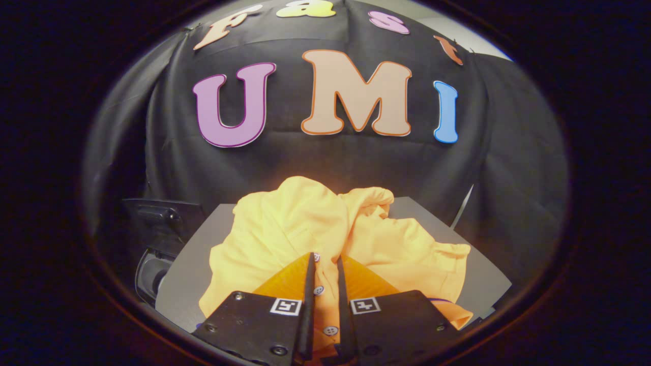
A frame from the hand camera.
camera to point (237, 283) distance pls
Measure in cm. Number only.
9.6
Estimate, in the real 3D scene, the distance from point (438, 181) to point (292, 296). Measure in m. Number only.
0.671
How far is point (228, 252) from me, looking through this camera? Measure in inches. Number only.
5.1
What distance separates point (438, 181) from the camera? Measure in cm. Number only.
56.0
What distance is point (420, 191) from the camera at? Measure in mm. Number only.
569
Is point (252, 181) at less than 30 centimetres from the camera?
Nope.
